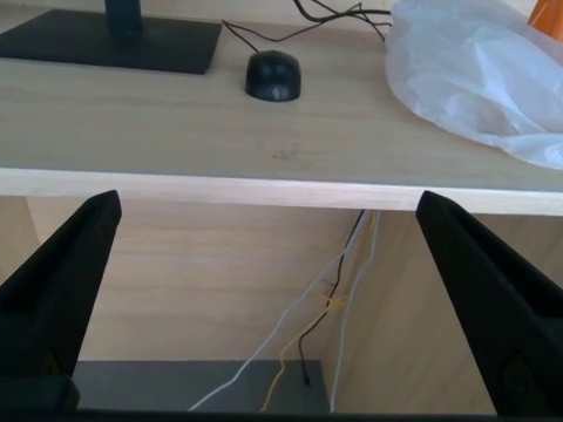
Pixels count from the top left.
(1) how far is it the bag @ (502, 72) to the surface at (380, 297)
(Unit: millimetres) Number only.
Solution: 565
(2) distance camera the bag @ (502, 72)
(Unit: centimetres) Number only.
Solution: 28.7
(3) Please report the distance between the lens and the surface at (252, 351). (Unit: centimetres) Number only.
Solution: 108.1
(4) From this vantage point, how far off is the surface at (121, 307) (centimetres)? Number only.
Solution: 91.5
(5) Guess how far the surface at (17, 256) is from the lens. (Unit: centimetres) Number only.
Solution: 67.7
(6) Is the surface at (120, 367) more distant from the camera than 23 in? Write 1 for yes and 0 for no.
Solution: 1
